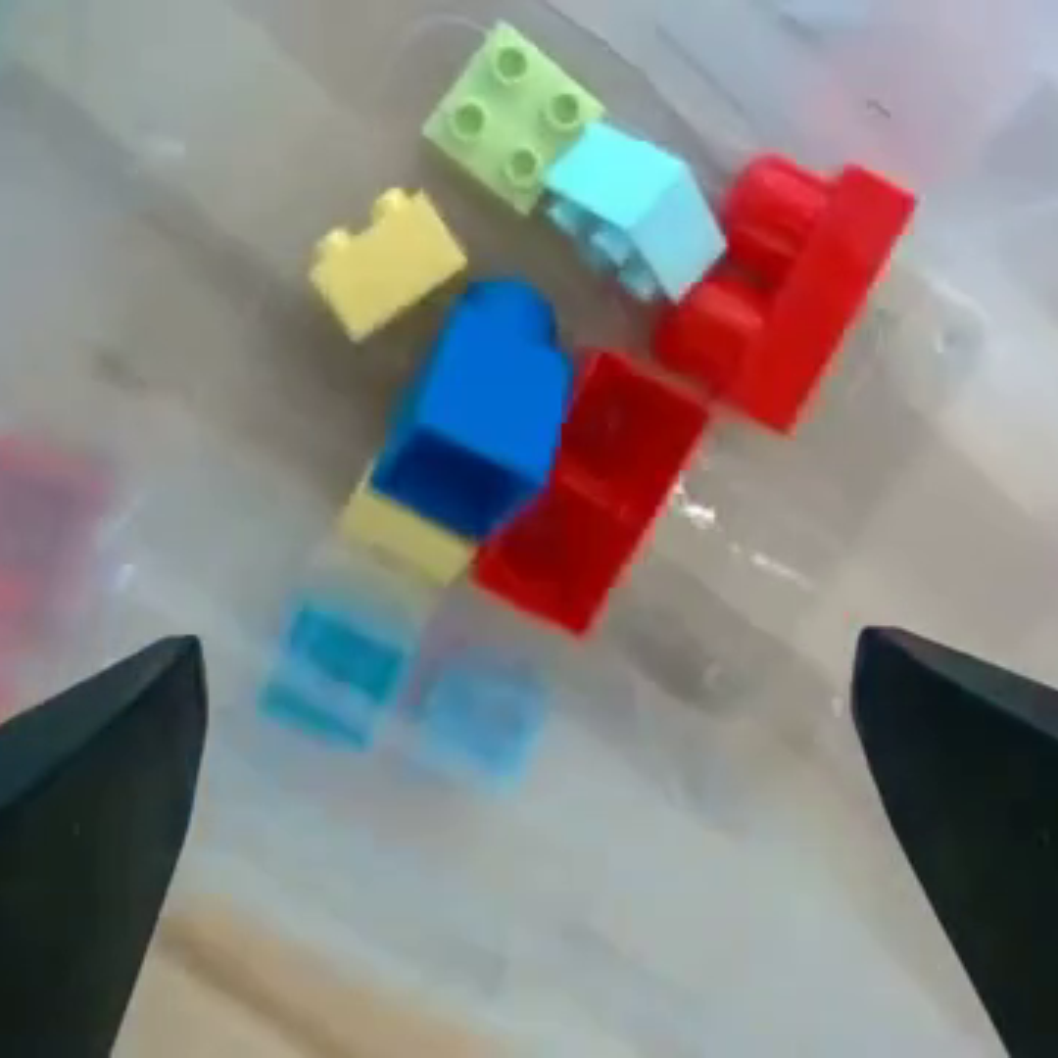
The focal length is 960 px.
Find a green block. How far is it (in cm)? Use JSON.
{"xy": [515, 113], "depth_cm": 22.5}
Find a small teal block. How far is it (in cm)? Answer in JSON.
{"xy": [627, 207], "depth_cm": 21.7}
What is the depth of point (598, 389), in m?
0.222
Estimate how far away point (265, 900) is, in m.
0.281
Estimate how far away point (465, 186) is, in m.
0.248
